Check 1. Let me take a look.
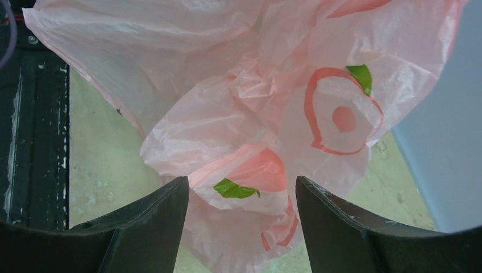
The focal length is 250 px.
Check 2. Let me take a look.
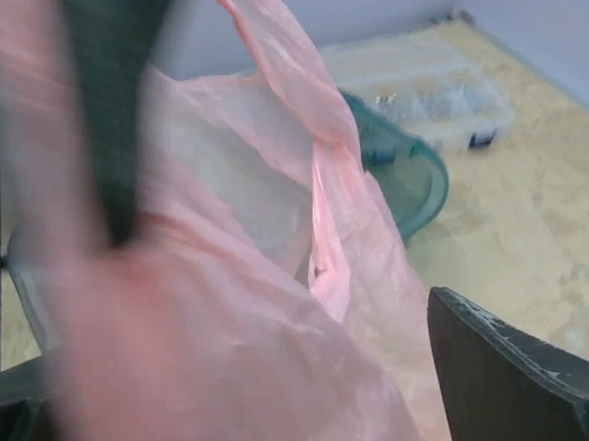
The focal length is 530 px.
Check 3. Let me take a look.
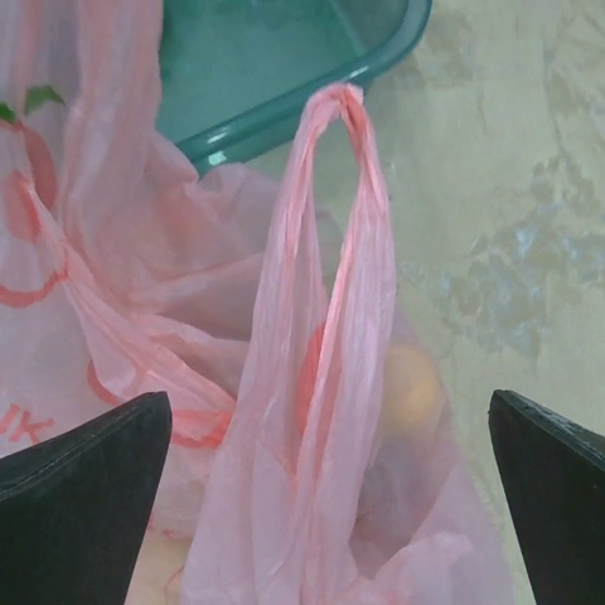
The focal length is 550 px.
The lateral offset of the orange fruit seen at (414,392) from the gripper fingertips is 5.6 centimetres to the right.
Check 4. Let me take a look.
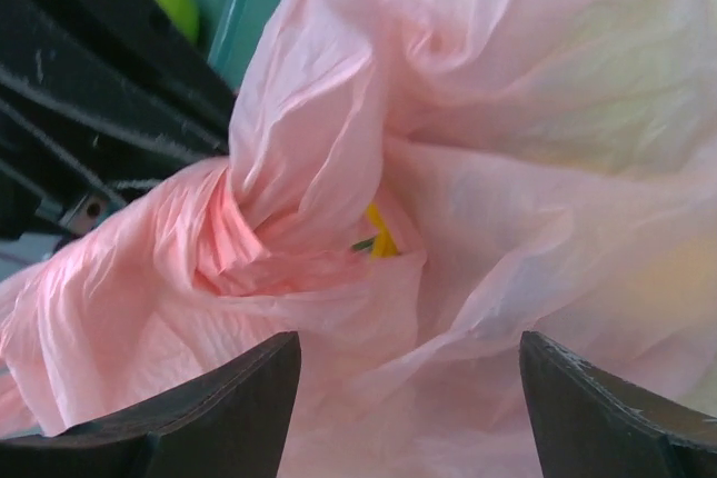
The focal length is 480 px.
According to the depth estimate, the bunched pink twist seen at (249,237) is 12.9 centimetres from the camera.
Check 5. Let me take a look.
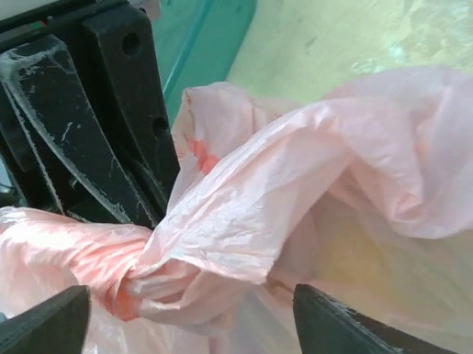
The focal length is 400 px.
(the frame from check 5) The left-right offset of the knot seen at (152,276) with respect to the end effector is 1.3 centimetres to the left.
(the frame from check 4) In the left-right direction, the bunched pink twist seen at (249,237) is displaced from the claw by 4.2 centimetres to the left.
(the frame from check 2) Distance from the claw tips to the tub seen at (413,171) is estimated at 37.8 centimetres.
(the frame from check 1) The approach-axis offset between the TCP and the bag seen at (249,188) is 0.7 centimetres.
